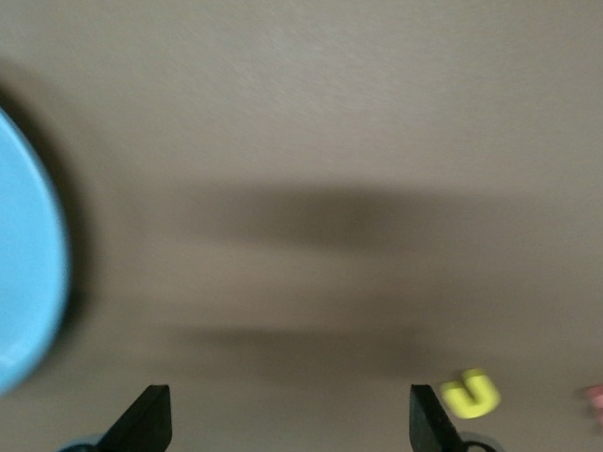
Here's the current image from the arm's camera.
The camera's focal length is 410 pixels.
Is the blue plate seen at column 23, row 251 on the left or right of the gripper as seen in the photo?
left
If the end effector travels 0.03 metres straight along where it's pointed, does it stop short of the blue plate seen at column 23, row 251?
yes
